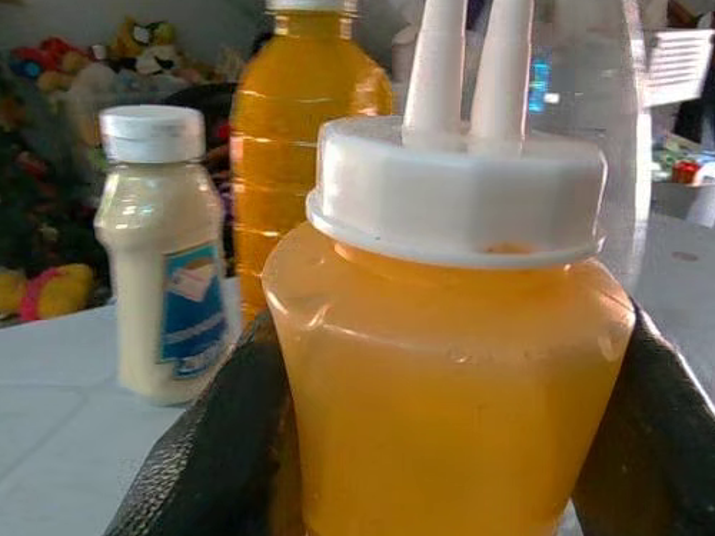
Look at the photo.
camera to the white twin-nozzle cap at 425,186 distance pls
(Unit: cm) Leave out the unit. 5.7
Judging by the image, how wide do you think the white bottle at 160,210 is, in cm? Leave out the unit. 4.6
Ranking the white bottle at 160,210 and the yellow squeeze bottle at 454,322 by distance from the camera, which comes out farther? white bottle
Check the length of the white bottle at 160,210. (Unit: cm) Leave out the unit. 13.6
